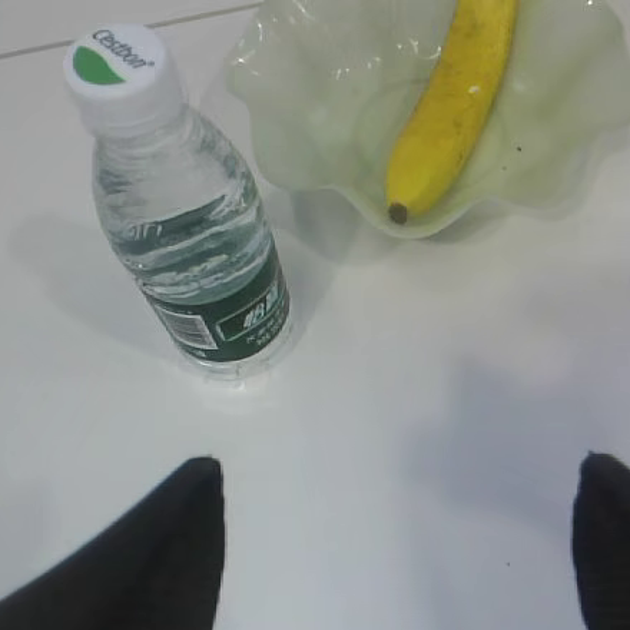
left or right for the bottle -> left
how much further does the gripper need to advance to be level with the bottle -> about 142 mm
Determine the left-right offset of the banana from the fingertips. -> 31 mm right
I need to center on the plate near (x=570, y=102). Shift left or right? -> right
